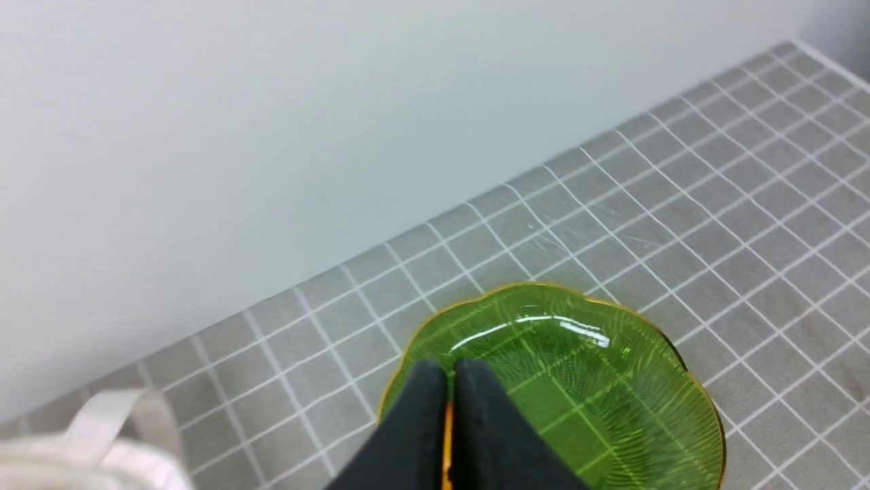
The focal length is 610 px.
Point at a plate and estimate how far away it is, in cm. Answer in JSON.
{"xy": [605, 392], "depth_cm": 50.4}
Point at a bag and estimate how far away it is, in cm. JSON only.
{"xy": [83, 458], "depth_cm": 36.8}
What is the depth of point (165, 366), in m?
0.522
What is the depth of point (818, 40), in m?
0.812
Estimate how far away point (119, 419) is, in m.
0.387
